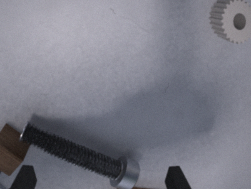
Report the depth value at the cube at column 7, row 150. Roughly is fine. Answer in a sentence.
From where the picture was taken, the cube at column 7, row 150 is about 14 centimeters away.
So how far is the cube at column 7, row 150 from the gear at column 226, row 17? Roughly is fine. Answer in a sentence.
The real-world distance between the cube at column 7, row 150 and the gear at column 226, row 17 is approximately 20 centimeters.
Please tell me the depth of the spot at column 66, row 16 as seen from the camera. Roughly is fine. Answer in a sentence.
The spot at column 66, row 16 is at a depth of 13 centimeters.
